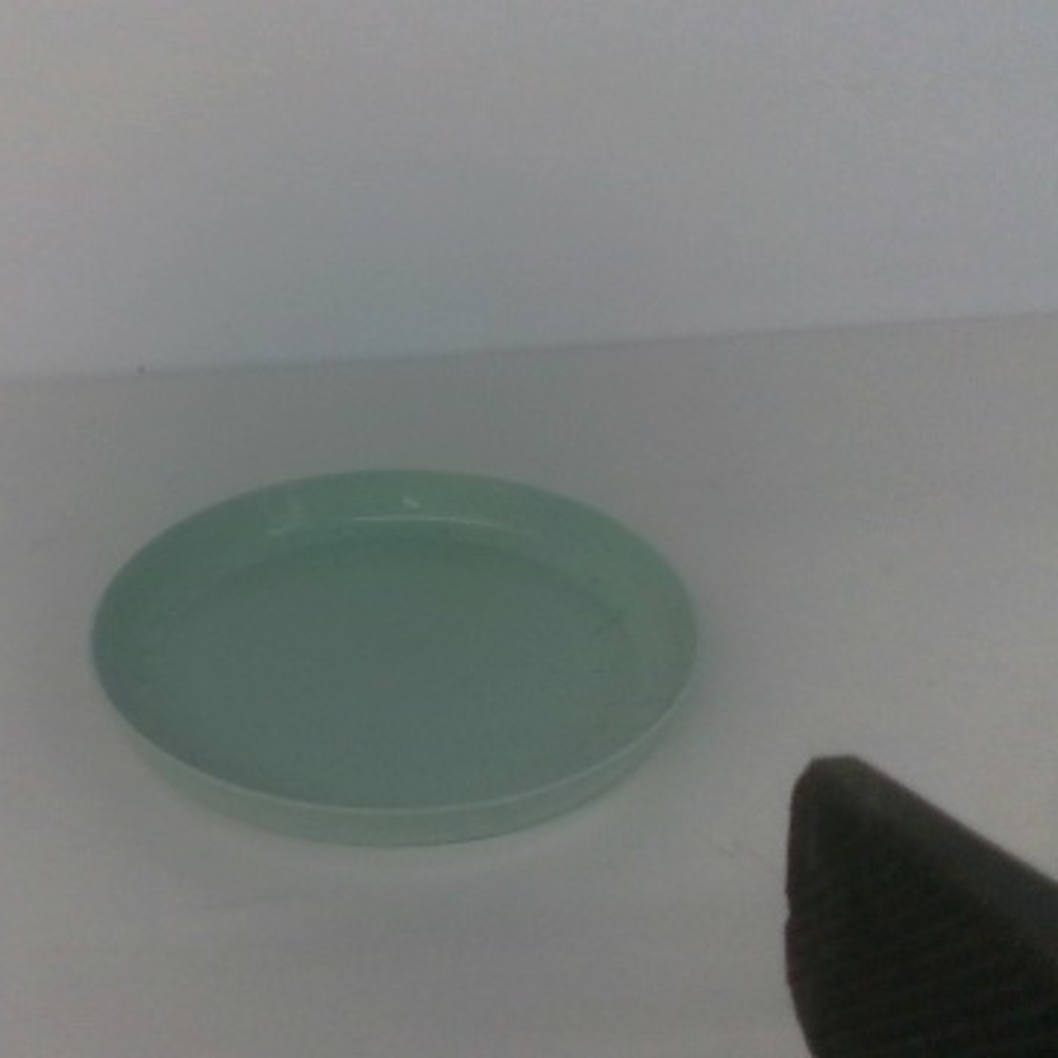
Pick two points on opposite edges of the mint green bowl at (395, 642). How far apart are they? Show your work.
Real size ≈ 18.0 cm
Edge pixels: (95, 656), (692, 656)
Size in the image = 692 - 95 = 597 px
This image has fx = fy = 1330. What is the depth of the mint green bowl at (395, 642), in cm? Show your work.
Depth = focal length · real size / size in the image = 1330 · 18.0 / 597 = 40.1 cm
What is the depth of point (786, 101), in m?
0.588
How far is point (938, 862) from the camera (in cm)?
9.4
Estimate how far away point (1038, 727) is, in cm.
38.1
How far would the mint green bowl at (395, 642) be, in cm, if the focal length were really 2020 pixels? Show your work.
Depth = focal length · real size / size in the image = 2020 · 18.0 / 597 = 60.9 cm
